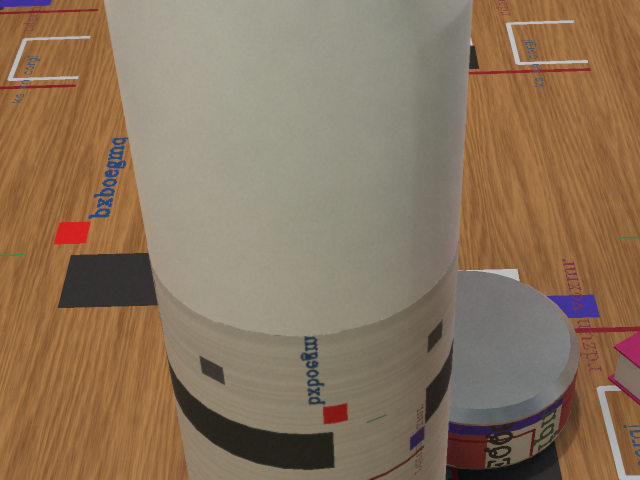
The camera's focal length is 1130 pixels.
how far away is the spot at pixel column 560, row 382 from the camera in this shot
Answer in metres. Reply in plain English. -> The spot at pixel column 560, row 382 appears at a camera distance of 0.433 m.
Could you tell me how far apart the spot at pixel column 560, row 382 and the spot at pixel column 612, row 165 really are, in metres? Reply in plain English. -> The distance separating the spot at pixel column 560, row 382 and the spot at pixel column 612, row 165 is roughly 0.193 m.
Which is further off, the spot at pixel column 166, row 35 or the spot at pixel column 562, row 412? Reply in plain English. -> Between the spot at pixel column 166, row 35 and the spot at pixel column 562, row 412, the more distant from the lens is the spot at pixel column 562, row 412.
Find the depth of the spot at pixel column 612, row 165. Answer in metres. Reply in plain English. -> Seen from the camera, the spot at pixel column 612, row 165 lies at a depth of 0.590 m.
